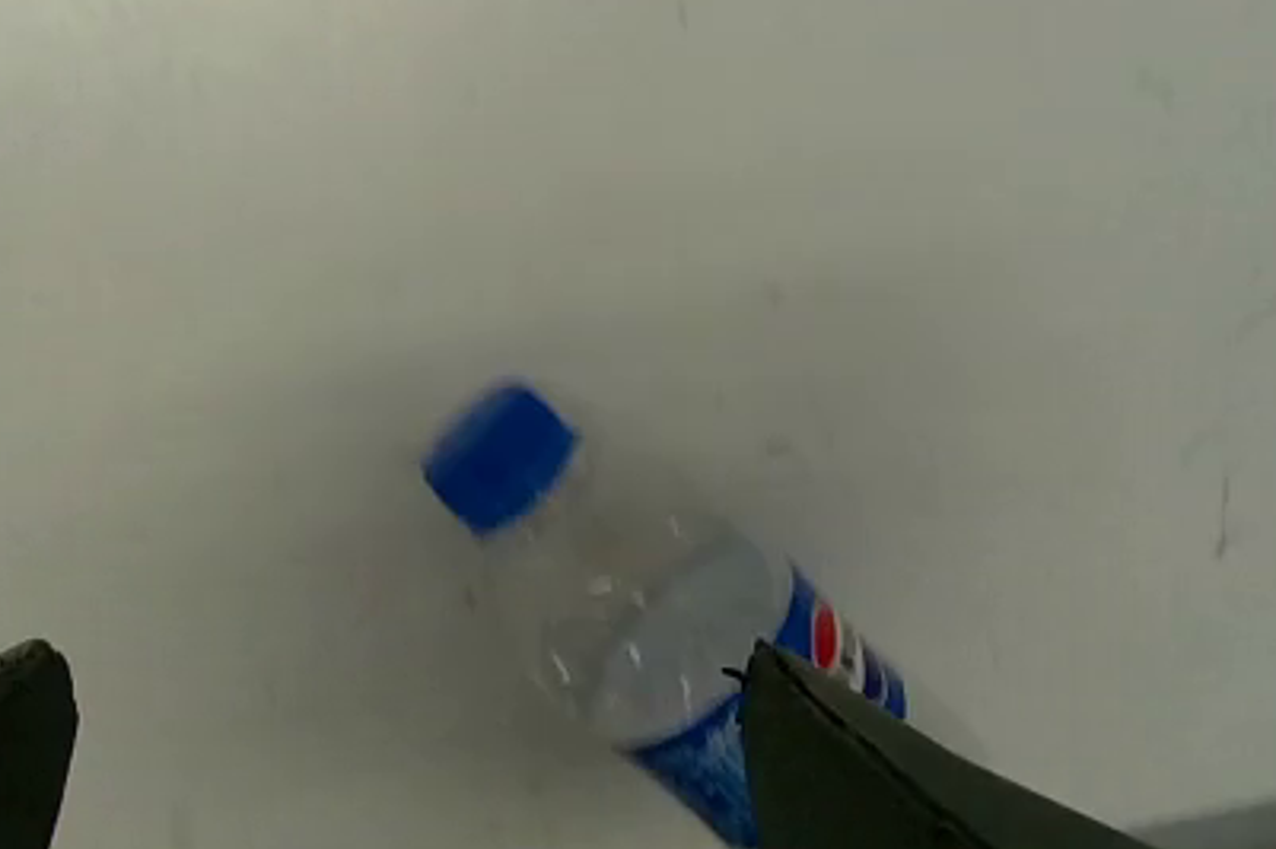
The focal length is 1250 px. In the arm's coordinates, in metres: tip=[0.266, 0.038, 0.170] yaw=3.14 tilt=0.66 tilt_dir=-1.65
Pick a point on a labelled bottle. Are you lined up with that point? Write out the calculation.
Labelled bottle: pixel (631, 593)
Where the gripper would land if lowered straight down: (395, 458)
Offset right in the image ~ 0.053 m
Offset up in the image ~ -0.026 m
Image right, in the arm's axes = (cos(yaw), sin(yaw)) = (cos(3.14), sin(3.14)) = (-1.000, 0.002)
Image up, in the arm's axes = (-sin(yaw), cos(yaw)) = (-0.002, -1.000)
Move = offset right * image right + offset up * image up = 0.053 * (-1.000, 0.002) + (-0.026) * (-0.002, -1.000) = (-0.053, 0.026) m
New position = tip + move = (0.266, 0.038) + (-0.053, 0.026) = (0.213, 0.064) m
Length of the move = sqrt((-0.053)**2 + 0.026**2) = 0.059 m
Lined up (within 0.02 m)? 0.059 >= 0.02, so no
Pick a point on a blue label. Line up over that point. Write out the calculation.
Blue label: pixel (695, 761)
Where the gripper would land if lowered straight down: (395, 458)
Offset right in the image ~ 0.064 m
Offset up in the image ~ -0.057 m
Image right, in the arm's axes = (cos(yaw), sin(yaw)) = (cos(3.14), sin(3.14)) = (-1.000, 0.002)
Image up, in the arm's axes = (-sin(yaw), cos(yaw)) = (-0.002, -1.000)
Move = offset right * image right + offset up * image up = 0.064 * (-1.000, 0.002) + (-0.057) * (-0.002, -1.000) = (-0.064, 0.057) m
New position = tip + move = (0.266, 0.038) + (-0.064, 0.057) = (0.202, 0.095) m
Length of the move = sqrt((-0.064)**2 + 0.057**2) = 0.086 m
Lined up before the move (within 0.02 m)? 0.086 >= 0.02, so no
